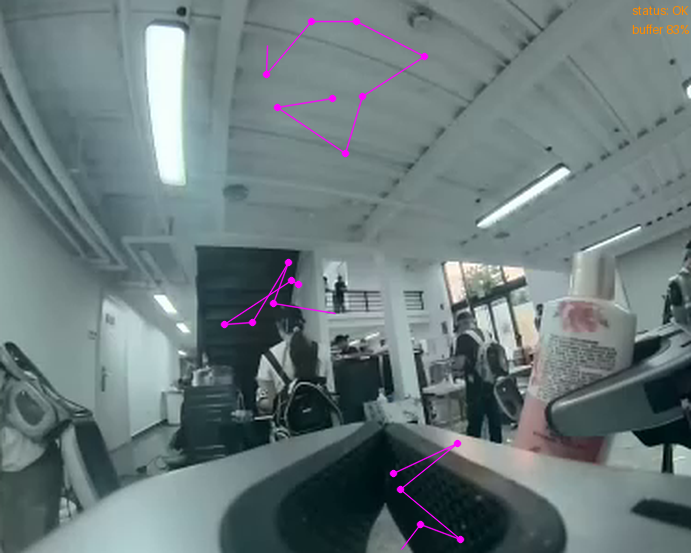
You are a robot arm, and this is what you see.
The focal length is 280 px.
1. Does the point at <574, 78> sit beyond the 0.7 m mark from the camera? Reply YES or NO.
YES
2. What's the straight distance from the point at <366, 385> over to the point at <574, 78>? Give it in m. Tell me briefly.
It comes to 3.82 m.
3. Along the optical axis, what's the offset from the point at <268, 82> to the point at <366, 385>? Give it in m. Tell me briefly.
That's about 1.66 m.
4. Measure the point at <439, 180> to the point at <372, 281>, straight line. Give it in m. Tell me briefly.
Roughly 2.59 m.
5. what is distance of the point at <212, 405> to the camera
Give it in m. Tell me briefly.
Estimated at 2.70 m.
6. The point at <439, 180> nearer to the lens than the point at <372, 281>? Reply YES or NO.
YES
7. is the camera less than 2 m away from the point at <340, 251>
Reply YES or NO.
NO
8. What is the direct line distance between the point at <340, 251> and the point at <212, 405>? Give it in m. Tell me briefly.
approx 2.39 m
